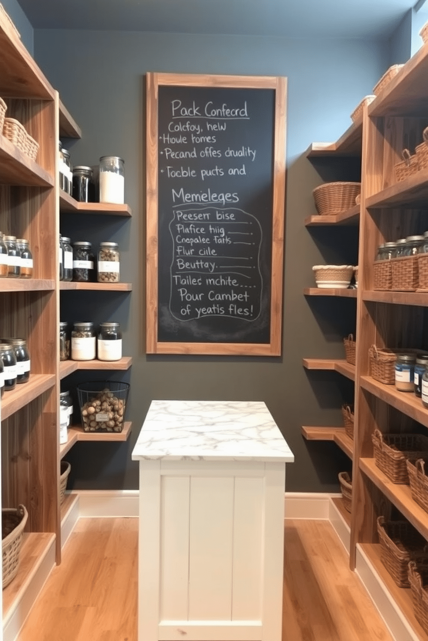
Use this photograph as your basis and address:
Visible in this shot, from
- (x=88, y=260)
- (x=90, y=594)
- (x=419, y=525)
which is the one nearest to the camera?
(x=419, y=525)

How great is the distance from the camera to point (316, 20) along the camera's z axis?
8.05 ft

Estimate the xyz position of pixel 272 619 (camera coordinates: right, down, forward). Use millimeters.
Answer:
(189, 971, 1603)

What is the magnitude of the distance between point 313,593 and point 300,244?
5.49ft

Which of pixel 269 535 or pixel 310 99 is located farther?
pixel 310 99

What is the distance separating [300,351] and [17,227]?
1.56 m

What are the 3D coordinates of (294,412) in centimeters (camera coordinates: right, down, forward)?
(44, 51, 273)

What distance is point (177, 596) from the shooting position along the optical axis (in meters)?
1.61

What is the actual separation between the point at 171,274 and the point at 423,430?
57.1 inches

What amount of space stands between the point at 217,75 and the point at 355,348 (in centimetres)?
157

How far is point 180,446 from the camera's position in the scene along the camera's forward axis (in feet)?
5.33

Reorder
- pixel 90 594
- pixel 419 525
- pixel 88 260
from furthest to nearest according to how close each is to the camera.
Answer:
1. pixel 88 260
2. pixel 90 594
3. pixel 419 525

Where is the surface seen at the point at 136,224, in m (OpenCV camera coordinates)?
(-0.41, -0.51, 2.65)

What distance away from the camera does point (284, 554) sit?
2.37m

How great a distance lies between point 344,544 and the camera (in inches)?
94.6

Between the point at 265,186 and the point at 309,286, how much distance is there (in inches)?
23.0

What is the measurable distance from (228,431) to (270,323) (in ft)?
3.27

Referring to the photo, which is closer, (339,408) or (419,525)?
(419,525)

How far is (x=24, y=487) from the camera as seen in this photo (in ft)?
7.07

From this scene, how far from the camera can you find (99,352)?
8.39ft

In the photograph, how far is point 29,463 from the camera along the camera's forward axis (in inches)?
84.6

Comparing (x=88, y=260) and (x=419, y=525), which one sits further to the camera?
(x=88, y=260)

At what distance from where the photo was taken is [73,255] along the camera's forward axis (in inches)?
98.8
